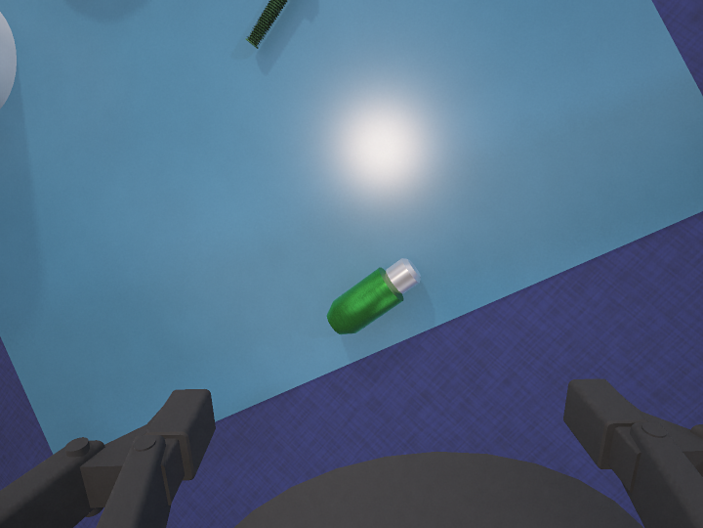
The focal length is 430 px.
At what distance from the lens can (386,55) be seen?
0.706 ft

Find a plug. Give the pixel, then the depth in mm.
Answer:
(372, 297), 206 mm

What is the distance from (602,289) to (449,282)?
6.9 cm

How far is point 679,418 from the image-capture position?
0.643ft

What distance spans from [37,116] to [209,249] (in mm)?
147

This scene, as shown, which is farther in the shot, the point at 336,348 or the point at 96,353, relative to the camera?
the point at 96,353

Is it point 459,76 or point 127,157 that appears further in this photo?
point 127,157

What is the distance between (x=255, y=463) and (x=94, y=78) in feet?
0.82

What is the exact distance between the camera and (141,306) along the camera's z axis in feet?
0.87

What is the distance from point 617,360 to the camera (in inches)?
7.90

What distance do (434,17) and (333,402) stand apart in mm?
204

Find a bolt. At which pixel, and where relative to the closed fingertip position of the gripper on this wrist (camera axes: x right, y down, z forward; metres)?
(266, 22), offset (-0.055, -0.164, 0.100)

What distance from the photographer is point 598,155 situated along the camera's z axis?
7.67 inches

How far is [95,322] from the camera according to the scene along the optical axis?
27.5 cm

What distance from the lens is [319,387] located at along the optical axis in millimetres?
240

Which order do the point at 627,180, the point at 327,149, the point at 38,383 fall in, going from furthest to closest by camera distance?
the point at 38,383 → the point at 327,149 → the point at 627,180

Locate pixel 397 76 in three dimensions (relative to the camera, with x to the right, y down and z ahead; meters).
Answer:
(0.023, -0.093, 0.215)

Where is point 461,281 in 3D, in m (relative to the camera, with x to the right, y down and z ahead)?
(0.055, 0.009, 0.215)

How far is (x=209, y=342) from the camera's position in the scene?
0.26m
